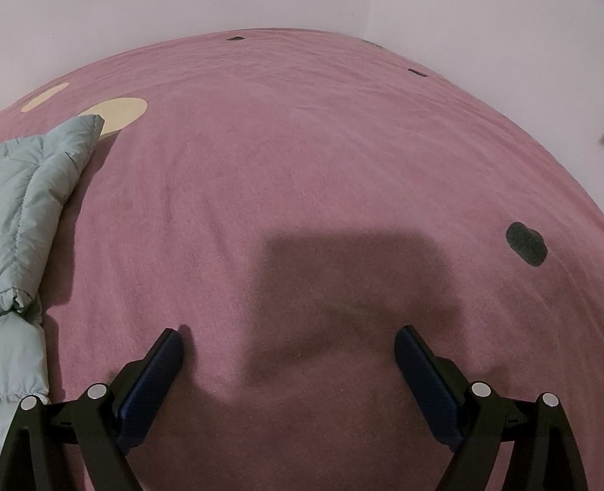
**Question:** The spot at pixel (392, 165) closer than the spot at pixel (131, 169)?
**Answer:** no

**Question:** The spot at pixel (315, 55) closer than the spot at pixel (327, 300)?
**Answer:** no

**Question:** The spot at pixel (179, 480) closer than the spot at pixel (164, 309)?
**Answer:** yes

